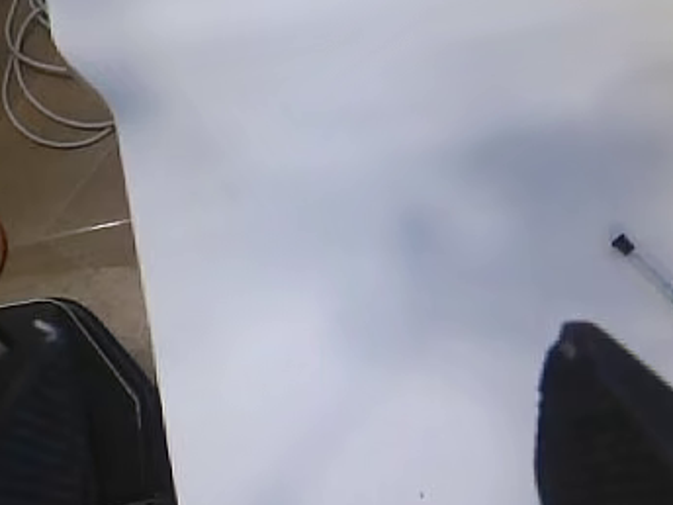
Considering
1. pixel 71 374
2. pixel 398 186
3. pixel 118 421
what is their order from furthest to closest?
1. pixel 118 421
2. pixel 398 186
3. pixel 71 374

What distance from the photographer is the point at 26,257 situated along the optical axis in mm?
1264

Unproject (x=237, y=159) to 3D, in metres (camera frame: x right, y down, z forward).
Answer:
(-0.050, -0.047, 0.481)

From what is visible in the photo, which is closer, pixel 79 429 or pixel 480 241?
pixel 79 429

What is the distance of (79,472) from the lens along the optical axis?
117 millimetres

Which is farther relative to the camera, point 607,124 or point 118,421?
point 118,421

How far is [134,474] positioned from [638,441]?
97.9cm

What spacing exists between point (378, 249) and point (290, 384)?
3.04 inches

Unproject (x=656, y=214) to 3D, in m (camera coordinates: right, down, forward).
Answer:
(0.157, -0.019, 0.478)

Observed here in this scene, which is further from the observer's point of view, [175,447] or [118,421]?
[118,421]

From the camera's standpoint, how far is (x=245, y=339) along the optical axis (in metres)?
0.453

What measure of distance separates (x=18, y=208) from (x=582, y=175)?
38.45 inches

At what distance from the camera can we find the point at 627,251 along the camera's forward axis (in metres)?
0.468

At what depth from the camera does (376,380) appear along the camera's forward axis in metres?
0.448

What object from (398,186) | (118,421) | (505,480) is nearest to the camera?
(505,480)

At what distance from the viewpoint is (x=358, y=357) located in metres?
0.451

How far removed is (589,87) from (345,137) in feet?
0.432

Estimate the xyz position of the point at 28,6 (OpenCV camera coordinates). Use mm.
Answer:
(-459, -364, 1393)

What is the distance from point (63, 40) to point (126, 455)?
0.617 metres

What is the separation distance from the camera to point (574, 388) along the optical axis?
0.107 metres

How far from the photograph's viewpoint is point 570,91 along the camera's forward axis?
49.8 cm

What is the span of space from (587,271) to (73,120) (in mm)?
1011

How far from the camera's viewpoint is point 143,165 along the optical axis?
0.479 meters
